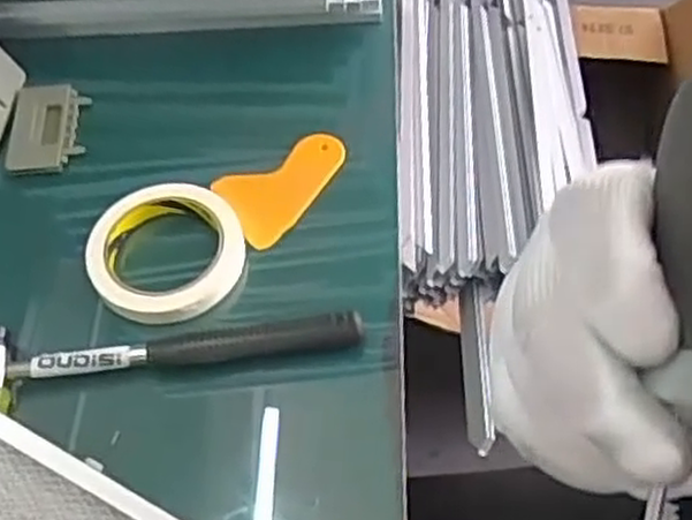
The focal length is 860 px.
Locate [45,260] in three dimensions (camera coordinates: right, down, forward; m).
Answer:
(-0.360, 0.000, 1.031)

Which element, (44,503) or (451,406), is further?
(451,406)

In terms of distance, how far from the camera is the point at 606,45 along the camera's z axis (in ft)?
3.851

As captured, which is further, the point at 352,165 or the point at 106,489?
the point at 352,165

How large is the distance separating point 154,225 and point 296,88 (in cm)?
21.3

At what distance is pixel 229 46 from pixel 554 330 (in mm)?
577

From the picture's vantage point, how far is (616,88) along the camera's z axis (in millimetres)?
1165

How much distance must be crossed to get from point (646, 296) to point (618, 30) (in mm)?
1069

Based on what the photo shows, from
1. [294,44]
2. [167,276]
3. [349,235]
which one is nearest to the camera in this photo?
[167,276]

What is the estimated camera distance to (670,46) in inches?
47.15

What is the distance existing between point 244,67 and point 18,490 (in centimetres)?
41.9

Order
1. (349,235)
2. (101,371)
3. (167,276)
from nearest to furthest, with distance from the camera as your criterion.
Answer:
(101,371) → (167,276) → (349,235)

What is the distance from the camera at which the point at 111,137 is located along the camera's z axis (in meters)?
0.785

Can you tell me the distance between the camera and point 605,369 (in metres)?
0.207

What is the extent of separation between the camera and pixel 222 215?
59.5 centimetres

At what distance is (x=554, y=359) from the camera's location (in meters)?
0.213

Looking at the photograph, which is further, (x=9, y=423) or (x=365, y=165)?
(x=365, y=165)

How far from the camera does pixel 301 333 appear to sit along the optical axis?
539 mm

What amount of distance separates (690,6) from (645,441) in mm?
1144

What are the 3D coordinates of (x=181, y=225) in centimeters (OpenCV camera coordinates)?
(-11.6, -2.4, 60.8)

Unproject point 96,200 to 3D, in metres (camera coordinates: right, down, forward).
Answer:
(-0.245, -0.059, 0.847)

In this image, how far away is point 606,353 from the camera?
20.7 cm

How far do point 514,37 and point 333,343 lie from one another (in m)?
0.497
